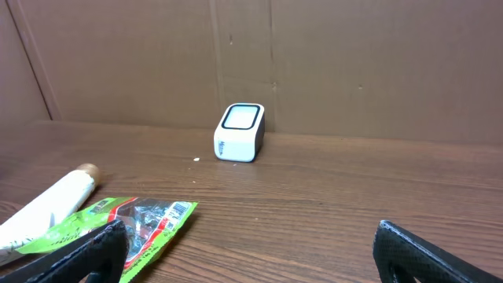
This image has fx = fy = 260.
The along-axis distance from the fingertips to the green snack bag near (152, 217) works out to 0.20 meters.
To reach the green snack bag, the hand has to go left.
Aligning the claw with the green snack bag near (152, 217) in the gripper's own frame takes 0.13 meters left and 0.17 meters down.
